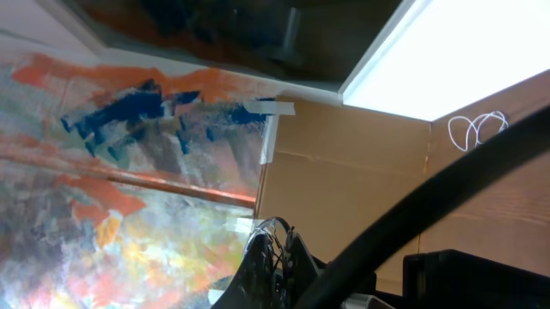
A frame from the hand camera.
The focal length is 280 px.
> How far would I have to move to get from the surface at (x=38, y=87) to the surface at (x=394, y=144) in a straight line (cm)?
Best guess: 135.1 cm.
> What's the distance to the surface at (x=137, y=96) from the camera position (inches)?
About 41.4 in from the camera.
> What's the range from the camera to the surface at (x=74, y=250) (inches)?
Around 37.4 in.
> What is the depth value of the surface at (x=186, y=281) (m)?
The depth is 0.954 m.
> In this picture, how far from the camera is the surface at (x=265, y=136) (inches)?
Around 41.0 in.
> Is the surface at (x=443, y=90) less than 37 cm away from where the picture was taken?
No.
